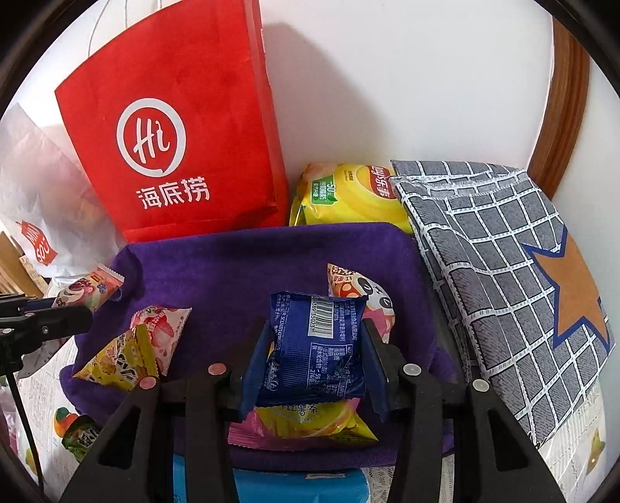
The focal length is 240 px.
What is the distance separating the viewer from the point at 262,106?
158mm

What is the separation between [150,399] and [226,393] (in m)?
0.027

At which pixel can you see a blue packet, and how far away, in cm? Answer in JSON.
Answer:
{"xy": [316, 348], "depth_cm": 10.4}

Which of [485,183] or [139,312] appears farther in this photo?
[485,183]

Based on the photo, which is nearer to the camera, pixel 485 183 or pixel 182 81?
pixel 182 81

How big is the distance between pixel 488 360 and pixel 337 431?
0.363 ft

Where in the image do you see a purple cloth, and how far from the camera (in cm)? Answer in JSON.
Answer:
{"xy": [240, 271], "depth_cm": 23.8}

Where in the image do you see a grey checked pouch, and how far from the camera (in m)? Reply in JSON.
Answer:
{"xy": [504, 279], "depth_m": 0.185}

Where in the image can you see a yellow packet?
(116, 360)

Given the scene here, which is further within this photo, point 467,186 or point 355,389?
point 467,186

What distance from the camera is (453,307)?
0.181m

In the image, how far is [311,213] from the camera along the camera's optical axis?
0.814 feet

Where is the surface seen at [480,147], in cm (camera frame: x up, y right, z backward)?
(18.6, 26.5, -28.2)

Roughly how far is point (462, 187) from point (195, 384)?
1.033 feet

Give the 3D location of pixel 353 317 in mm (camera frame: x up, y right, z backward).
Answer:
(-27, 19, -118)

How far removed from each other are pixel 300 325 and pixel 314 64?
27.7 cm

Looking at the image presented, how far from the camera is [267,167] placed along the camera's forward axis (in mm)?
193

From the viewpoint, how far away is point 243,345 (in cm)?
9.1

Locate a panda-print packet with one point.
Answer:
[360,290]

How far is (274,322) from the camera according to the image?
114mm

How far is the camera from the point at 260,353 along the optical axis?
0.091 meters

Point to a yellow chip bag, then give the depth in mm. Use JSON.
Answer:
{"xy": [345, 194], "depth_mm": 256}

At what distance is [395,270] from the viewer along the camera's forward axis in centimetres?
20.0
